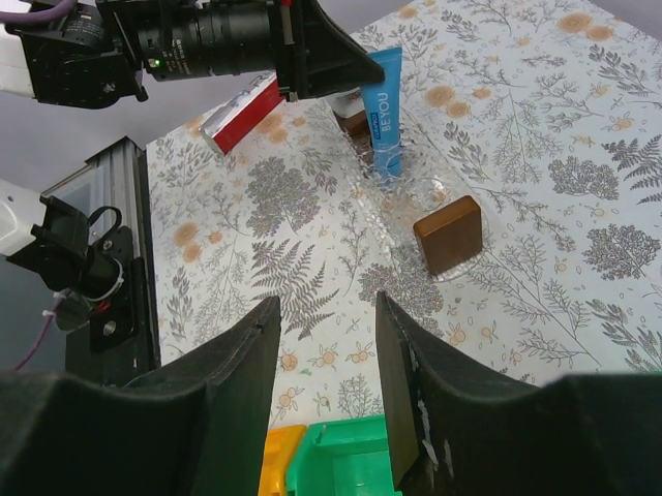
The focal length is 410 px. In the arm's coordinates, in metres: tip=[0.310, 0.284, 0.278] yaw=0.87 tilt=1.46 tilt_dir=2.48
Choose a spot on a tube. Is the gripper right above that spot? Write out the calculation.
Tube: at (380, 97)
Spot straight below the gripper: (423, 429)
Offset right in the image ~ 0.009 m (as if seen from straight overhead; perspective puts the point's pixel left of the landing spot)
Offset up in the image ~ 0.277 m
Image right, in the arm's axes = (cos(yaw), sin(yaw)) = (cos(0.87), sin(0.87)) = (0.645, 0.764)
Image up, in the arm's axes = (-sin(yaw), cos(yaw)) = (-0.764, 0.645)
Move = offset right * image right + offset up * image up = 0.009 * (0.645, 0.764) + 0.277 * (-0.764, 0.645) = (-0.206, 0.186) m
Goal = tip + move = (0.310, 0.284) + (-0.206, 0.186) = (0.104, 0.470) m
Length of the move = sqrt((-0.206)**2 + 0.186**2) = 0.278 m
Lined up (within 0.02 m)? 0.278 >= 0.02, so no
